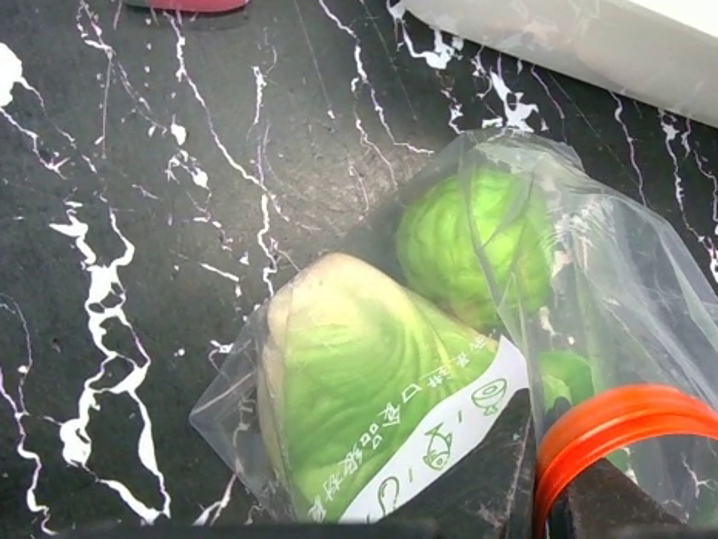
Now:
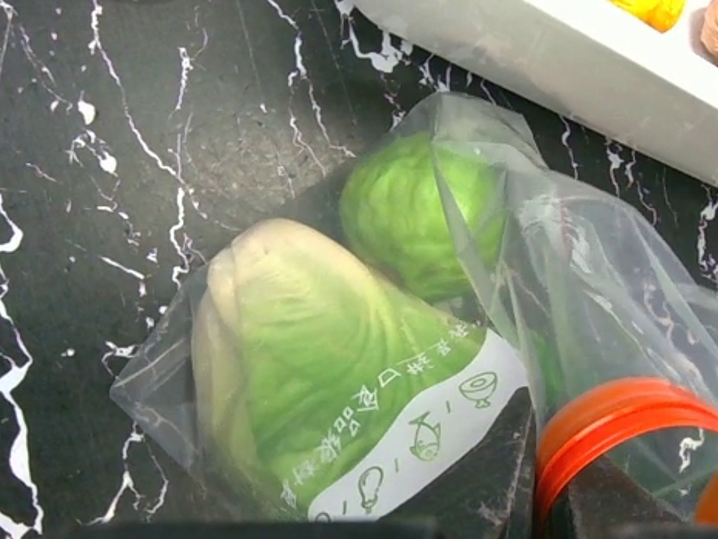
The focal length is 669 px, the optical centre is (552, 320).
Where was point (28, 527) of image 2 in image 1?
[158, 512]
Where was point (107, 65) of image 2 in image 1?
[192, 90]
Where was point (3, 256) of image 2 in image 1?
[120, 269]
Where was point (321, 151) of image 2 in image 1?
[386, 149]
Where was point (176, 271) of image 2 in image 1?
[266, 272]
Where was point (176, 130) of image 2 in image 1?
[256, 142]
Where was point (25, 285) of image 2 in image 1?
[140, 294]
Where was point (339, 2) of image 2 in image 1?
[392, 7]
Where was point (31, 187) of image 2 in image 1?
[138, 205]
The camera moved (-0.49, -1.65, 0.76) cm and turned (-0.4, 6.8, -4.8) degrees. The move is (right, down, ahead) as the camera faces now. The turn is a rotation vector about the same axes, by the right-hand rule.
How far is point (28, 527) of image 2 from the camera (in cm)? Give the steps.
Match in image 1: (158, 512)
Lens distortion: too large to triangulate
Estimated depth ≈ 27.5 cm
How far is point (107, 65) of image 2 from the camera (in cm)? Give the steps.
Match in image 1: (192, 90)
Lens distortion: too large to triangulate
Estimated depth ≈ 27.7 cm
